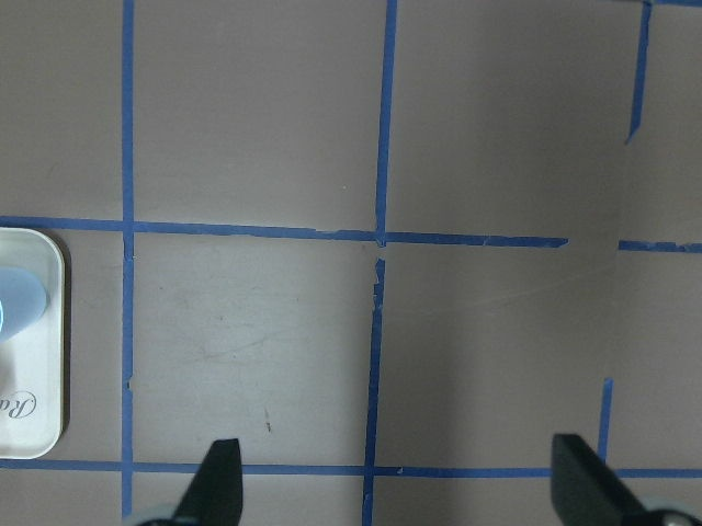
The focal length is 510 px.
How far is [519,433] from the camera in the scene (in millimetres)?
524

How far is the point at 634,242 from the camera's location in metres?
0.509

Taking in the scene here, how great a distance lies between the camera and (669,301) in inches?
20.35

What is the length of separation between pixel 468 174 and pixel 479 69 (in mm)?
100

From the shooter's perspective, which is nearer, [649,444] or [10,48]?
[10,48]

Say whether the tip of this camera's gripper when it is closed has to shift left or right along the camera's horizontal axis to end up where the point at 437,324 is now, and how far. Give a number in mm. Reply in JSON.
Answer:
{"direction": "right", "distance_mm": 70}

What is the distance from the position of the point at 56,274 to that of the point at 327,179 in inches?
10.75

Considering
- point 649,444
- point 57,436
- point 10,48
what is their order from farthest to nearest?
1. point 649,444
2. point 57,436
3. point 10,48

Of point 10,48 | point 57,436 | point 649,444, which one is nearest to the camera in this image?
point 10,48

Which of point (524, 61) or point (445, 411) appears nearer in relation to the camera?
point (524, 61)

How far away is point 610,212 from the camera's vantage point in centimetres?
50.4

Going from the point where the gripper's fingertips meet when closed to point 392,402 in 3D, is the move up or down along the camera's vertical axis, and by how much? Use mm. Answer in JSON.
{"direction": "down", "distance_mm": 84}

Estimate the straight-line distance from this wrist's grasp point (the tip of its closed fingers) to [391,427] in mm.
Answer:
374

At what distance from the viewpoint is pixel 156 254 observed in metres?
0.489

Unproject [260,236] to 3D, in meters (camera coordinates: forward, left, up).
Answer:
(0.491, 0.092, 0.025)

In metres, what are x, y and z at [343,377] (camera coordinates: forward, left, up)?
(0.509, 0.012, -0.116)

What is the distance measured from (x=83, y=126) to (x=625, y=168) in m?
0.523

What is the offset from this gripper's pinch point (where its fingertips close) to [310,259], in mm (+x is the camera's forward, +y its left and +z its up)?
(335, 56, 61)

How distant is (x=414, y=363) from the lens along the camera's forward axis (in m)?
0.511

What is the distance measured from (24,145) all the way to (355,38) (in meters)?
0.325

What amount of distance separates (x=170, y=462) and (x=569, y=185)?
1.592 feet

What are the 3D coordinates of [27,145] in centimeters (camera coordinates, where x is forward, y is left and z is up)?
(47.2, 30.6, 11.0)

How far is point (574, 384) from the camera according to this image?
52.1cm

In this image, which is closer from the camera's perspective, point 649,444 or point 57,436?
point 57,436

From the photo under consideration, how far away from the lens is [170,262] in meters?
0.490

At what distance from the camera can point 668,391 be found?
1.729ft

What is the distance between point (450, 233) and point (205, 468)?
1.322 ft
